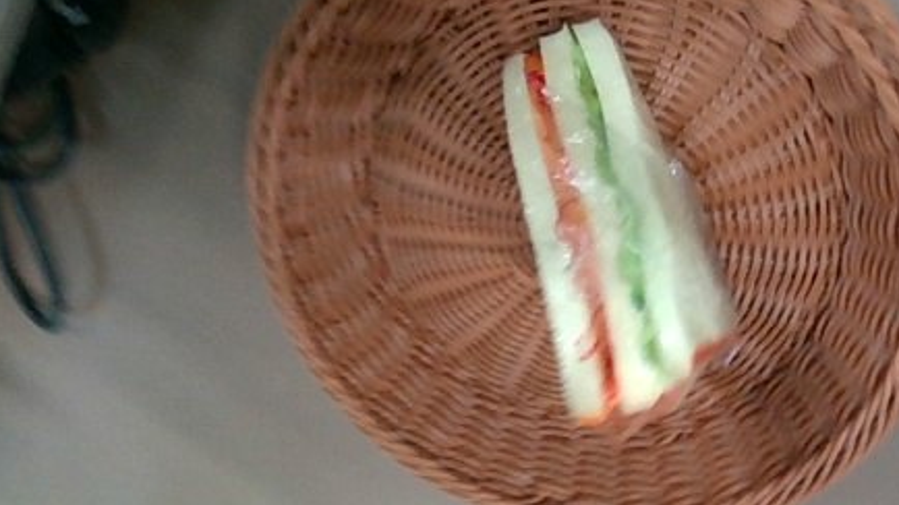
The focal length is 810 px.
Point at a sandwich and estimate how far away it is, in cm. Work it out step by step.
Location: (610, 226)
Edges: (528, 236), (694, 200)
Apparent size = √((694 − 528)² + (236 − 200)²) = 170 px
Actual size ≈ 6.2 cm
Distance from the camera = focal length × actual size / apparent size = 810 × 6.2 / 170 = 29.5 cm
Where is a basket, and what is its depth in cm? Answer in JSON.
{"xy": [815, 50], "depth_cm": 29.5}
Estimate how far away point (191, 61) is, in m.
0.386
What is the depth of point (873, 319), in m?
0.330
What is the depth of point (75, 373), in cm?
49.9
